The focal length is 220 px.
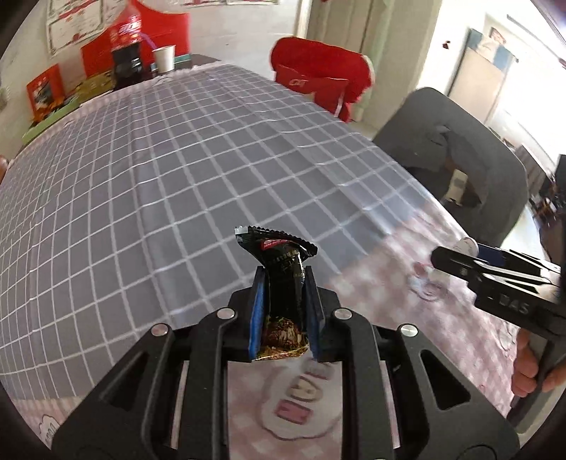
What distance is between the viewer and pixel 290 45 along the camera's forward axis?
2.211 ft

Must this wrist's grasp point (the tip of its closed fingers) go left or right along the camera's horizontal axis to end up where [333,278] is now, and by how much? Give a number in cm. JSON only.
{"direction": "right", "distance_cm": 3.9}

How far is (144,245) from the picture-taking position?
0.540 ft

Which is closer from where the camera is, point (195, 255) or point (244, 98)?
point (195, 255)

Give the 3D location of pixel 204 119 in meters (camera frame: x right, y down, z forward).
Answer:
(-0.121, -0.152, 0.296)

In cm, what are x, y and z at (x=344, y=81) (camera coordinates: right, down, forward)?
(19.6, -44.6, 59.4)

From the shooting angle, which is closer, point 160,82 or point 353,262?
point 353,262

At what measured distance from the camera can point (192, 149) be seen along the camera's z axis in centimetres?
24.9

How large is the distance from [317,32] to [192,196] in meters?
2.159

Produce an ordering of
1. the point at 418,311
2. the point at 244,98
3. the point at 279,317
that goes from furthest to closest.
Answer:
1. the point at 244,98
2. the point at 418,311
3. the point at 279,317

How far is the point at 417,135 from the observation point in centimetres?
53.1

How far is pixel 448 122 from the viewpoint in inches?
17.72

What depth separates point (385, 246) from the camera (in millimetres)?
190

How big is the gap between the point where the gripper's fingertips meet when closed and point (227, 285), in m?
0.051

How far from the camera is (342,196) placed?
0.223m

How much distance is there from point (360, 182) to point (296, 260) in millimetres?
169

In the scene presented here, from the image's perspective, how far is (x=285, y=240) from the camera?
114 mm

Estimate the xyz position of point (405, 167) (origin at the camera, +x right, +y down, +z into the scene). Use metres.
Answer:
(0.407, -0.170, 0.637)

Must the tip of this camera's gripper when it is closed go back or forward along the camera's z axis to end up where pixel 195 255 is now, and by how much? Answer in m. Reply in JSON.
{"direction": "forward", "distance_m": 0.036}

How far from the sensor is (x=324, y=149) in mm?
271

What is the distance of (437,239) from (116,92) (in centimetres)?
73.5

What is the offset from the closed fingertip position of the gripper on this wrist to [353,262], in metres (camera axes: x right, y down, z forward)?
(0.060, 0.002, 0.047)

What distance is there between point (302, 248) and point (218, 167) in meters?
0.160

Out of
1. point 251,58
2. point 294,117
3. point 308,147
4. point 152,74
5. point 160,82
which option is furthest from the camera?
point 251,58

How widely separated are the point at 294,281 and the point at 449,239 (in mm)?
215

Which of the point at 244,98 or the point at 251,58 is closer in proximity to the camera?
the point at 244,98

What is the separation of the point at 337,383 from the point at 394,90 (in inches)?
80.72
